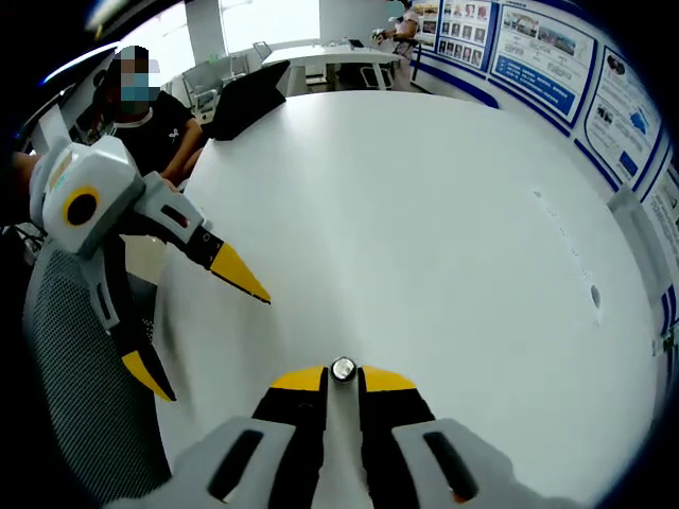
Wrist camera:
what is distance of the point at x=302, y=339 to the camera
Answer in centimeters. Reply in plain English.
The point at x=302, y=339 appears at a camera distance of 17.2 cm.
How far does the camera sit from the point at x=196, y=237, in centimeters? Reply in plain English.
The point at x=196, y=237 appears at a camera distance of 12.0 cm.
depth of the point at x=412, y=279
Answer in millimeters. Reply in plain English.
From the lens, the point at x=412, y=279 is about 200 mm away.
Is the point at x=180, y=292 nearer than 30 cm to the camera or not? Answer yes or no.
Yes
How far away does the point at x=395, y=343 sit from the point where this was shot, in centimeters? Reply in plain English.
The distance from the camera to the point at x=395, y=343 is 17.1 cm.
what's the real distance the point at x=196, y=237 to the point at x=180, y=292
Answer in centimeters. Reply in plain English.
Measured in 3D, the distance from the point at x=196, y=237 to the point at x=180, y=292 is 11.7 cm.
